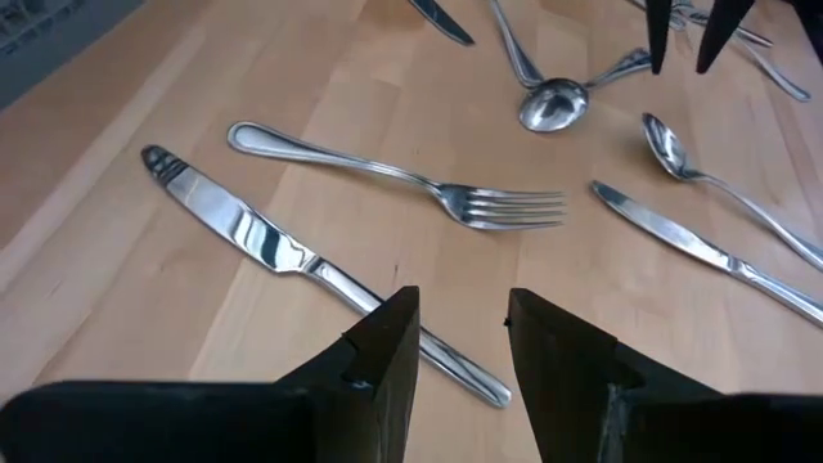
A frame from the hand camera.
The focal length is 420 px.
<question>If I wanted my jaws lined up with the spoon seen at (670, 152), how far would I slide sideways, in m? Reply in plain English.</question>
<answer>0.174 meters right to line up with the spoon seen at (670, 152).</answer>
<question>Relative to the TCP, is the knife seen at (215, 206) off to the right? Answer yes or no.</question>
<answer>No.</answer>
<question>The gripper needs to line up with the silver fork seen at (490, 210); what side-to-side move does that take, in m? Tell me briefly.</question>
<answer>0.034 meters right, approximately.</answer>
